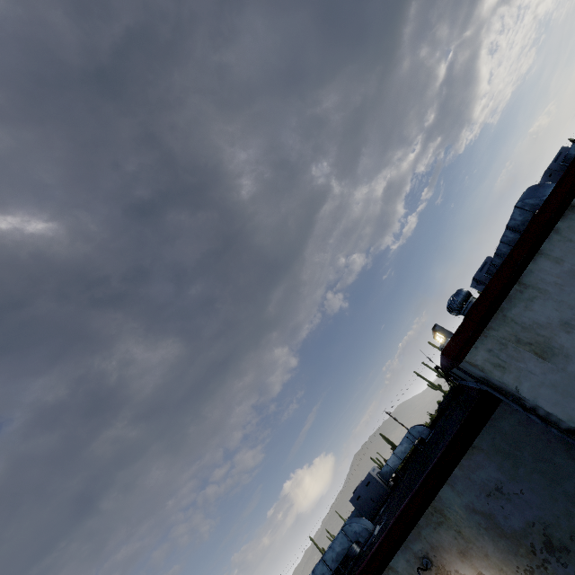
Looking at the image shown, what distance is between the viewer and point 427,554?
470 cm

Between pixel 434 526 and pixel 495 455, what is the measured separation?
1553 millimetres

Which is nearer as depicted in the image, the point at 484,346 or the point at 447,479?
the point at 484,346

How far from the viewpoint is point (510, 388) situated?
3553 millimetres

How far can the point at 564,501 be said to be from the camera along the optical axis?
4.18 metres

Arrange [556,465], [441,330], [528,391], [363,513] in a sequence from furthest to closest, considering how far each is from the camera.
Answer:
1. [441,330]
2. [363,513]
3. [556,465]
4. [528,391]

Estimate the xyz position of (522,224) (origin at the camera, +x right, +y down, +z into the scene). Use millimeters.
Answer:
(5784, -1559, 7078)

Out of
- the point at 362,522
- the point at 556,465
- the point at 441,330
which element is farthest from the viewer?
the point at 441,330

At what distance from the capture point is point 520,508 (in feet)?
14.3

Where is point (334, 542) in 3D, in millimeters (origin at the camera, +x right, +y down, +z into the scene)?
(1309, 7070, 7980)

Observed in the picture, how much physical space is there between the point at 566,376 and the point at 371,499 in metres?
10.2

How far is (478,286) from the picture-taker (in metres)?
11.7

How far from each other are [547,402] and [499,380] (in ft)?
1.59

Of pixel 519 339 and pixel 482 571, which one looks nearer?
pixel 519 339

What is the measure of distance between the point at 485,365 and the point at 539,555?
3077 mm

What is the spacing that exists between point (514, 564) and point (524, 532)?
477 mm

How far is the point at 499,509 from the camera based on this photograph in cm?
446

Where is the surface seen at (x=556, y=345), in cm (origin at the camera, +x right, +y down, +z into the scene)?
(324, 70, 347)

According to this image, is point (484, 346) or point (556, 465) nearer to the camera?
point (484, 346)

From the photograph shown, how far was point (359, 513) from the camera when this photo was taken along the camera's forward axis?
11.1 metres

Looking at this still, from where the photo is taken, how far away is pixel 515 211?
6.82 meters

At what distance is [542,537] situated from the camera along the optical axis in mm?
4180

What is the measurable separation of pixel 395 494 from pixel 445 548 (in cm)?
522
